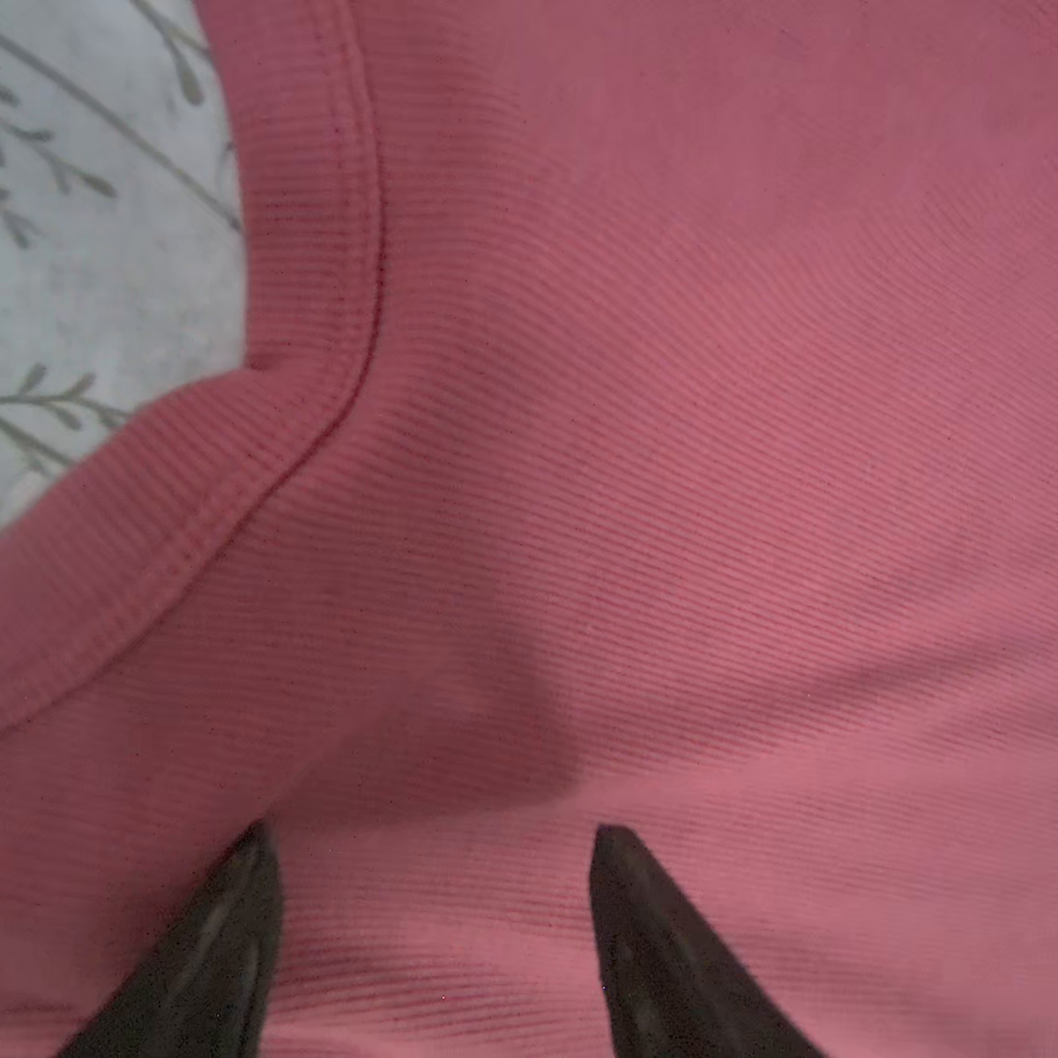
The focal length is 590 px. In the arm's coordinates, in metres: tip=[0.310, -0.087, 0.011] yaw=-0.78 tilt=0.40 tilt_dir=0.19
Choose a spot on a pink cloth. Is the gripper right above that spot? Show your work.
Pink cloth: at (753, 490)
Going straight down, the gripper lands at: (433, 846)
Gap right in the image ~ 0.053 m
Gap up in the image ~ 0.054 m
Image right, in the arm's axes = (cos(yaw), sin(yaw)) = (cos(-0.78), sin(-0.78)) = (0.711, -0.703)
Image up, in the arm's axes = (-sin(yaw), cos(yaw)) = (0.703, 0.711)
Move = gap right * image right + gap up * image up = 0.053 * (0.711, -0.703) + 0.054 * (0.703, 0.711) = (0.076, 0.001) m
Target = tip + move = (0.310, -0.087) + (0.076, 0.001) = (0.386, -0.086) m
Length of the move = sqrt(0.076**2 + 0.001**2) = 0.076 m
Lined up (within 0.02 m)? 0.076 >= 0.02, so no
